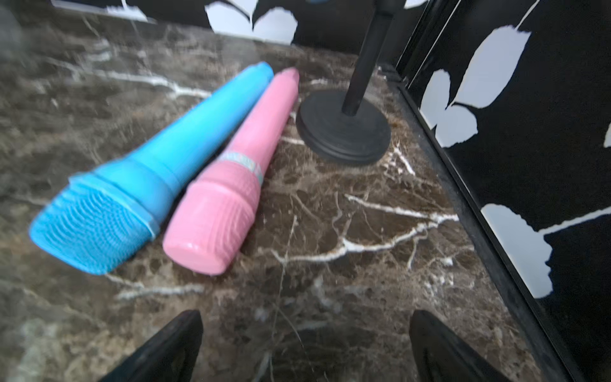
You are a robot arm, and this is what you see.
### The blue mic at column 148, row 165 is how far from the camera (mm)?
Depth: 132mm.

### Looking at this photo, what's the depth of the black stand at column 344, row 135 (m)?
0.222m.

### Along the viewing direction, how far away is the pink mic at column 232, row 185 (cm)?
I'd say 13.3cm.

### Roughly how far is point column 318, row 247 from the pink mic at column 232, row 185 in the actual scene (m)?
Best guess: 0.080m.

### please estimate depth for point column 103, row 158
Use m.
The camera is 0.176m from point column 103, row 158.

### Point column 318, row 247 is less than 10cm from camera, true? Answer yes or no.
No.

